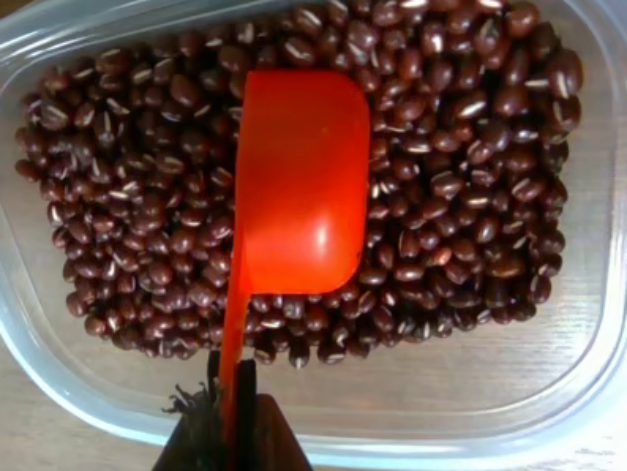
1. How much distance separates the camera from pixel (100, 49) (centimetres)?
11.4 centimetres
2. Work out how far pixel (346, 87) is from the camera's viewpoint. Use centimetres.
11.3 centimetres
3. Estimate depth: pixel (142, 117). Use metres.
0.123 metres
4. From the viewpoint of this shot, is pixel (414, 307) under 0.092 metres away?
Nope
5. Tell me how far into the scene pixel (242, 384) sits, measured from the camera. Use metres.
0.091 metres
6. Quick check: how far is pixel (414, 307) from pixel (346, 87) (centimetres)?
6.3 centimetres
